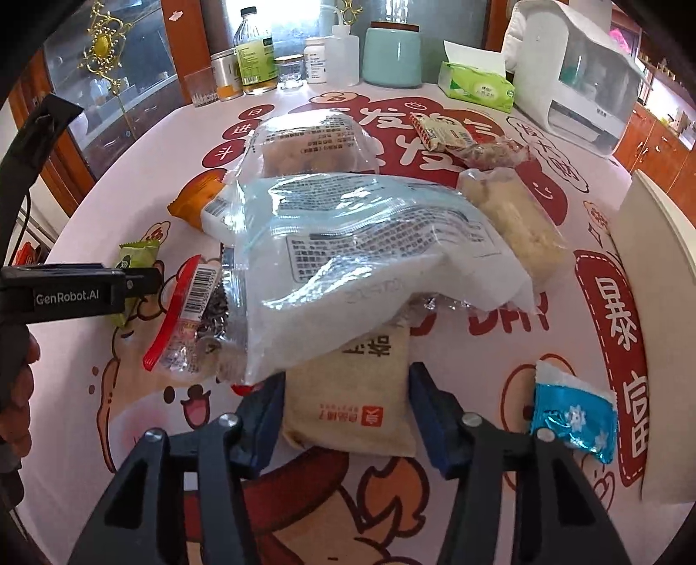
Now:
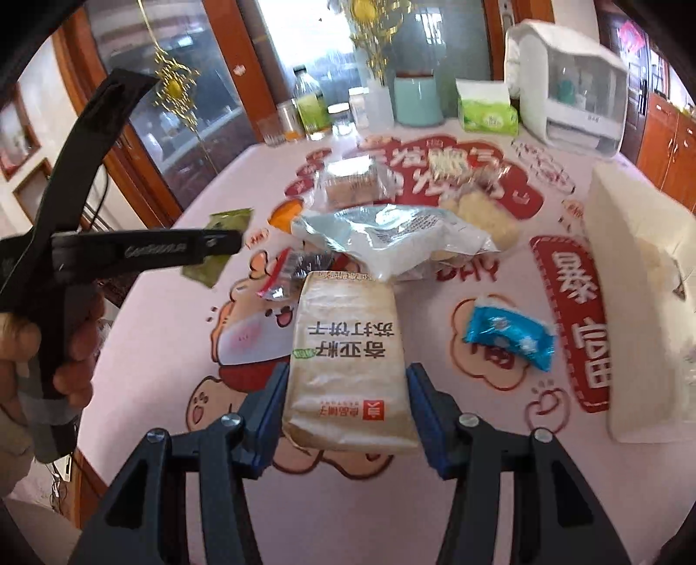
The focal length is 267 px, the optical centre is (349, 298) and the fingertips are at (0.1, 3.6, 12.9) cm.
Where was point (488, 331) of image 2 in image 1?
[563, 432]
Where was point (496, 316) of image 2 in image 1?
[570, 404]
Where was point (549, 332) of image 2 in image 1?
[613, 408]
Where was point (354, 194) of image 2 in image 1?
[310, 161]
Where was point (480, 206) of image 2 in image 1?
[521, 201]
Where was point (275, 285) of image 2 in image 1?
[174, 338]
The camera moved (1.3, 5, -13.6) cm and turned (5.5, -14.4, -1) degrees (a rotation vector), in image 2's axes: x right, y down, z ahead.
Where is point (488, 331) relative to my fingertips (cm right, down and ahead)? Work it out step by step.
Match in image 1: (563, 432)
Lens distortion: too large to triangulate
Depth ≈ 18.7 cm
Right of the camera ≈ 10.9 cm
Down from the camera ≈ 2.5 cm
Offset = (right, down, depth) − fingertips = (10.9, 2.5, 18.7) − (0.1, 3.6, 12.9) = (10.8, -1.1, 5.8) cm
Between the fingers? no
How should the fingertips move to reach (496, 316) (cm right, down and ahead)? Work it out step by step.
Match in image 1: (570, 404)
Lens distortion: too large to triangulate
Depth ≈ 19.2 cm
Right of the camera ≈ 11.9 cm
Down from the camera ≈ 1.4 cm
Offset = (right, down, depth) − fingertips = (11.9, 1.4, 19.2) − (0.1, 3.6, 12.9) = (11.8, -2.2, 6.3) cm
Between the fingers? no
